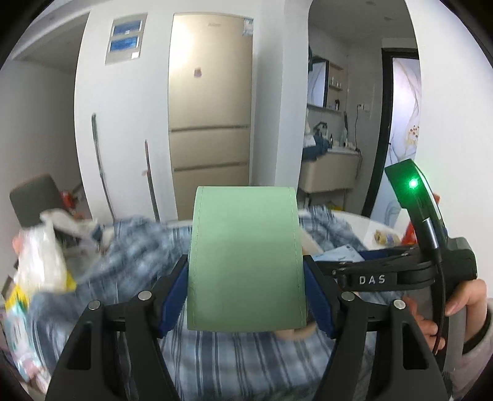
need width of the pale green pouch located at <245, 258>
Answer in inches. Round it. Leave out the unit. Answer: 3
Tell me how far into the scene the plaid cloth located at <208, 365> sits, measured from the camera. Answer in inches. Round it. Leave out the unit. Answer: 8
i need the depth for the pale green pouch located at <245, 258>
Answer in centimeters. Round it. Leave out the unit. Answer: 11
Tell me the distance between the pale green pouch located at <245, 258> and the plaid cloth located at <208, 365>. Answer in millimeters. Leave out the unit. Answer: 223
